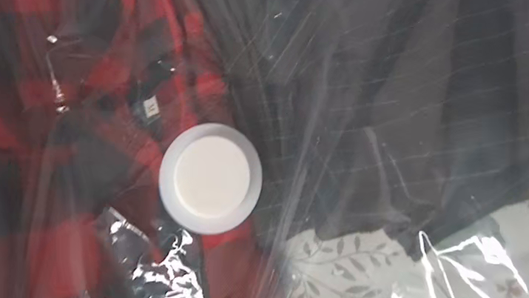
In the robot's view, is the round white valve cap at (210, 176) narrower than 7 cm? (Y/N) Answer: Y
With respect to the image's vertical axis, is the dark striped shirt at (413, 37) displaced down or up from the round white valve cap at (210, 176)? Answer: Up
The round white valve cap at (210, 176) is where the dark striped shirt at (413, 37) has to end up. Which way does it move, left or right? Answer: Left
